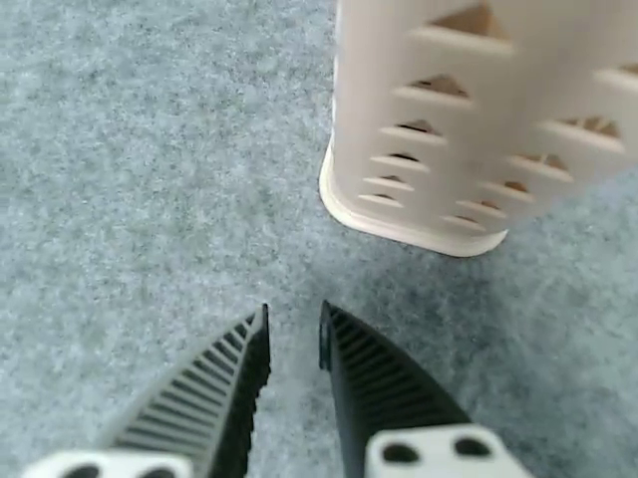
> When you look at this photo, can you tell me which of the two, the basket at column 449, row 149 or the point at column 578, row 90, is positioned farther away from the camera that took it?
the basket at column 449, row 149
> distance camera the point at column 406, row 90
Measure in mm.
approx. 78 mm
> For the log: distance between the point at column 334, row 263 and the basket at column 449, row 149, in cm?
approx. 6.6 cm
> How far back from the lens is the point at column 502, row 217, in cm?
approx. 11.8 cm
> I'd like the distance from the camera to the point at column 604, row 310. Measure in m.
approx. 0.150 m
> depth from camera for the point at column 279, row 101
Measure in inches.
approx. 6.2 in
